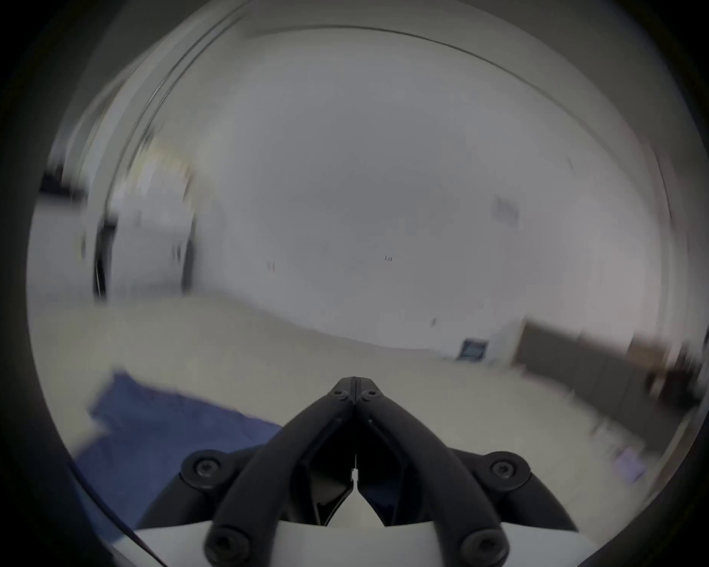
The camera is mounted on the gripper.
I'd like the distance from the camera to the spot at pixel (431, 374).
0.776 metres.
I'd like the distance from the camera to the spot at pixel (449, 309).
1.148 metres.
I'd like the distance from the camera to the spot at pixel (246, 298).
1.218 metres.
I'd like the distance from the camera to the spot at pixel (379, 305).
1.168 metres.
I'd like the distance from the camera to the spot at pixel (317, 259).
1.177 metres.
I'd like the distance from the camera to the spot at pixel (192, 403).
0.332 metres.
